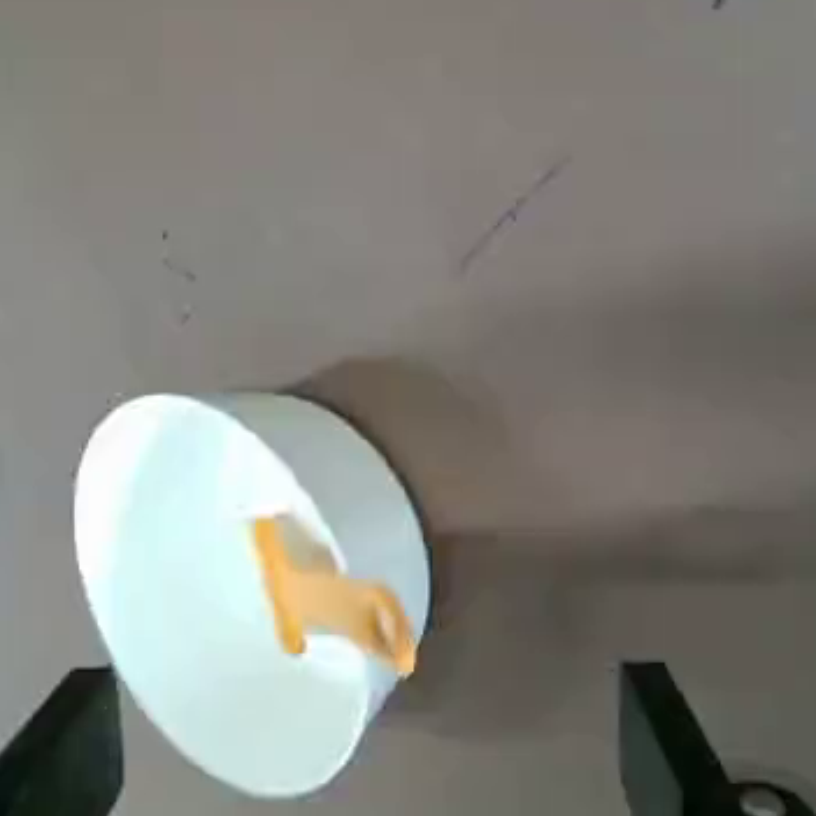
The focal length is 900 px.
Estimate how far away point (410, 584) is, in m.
0.249
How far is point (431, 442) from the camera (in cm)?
25.4
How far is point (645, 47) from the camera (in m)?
0.197
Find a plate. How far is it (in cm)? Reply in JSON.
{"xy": [249, 591], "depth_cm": 30.1}
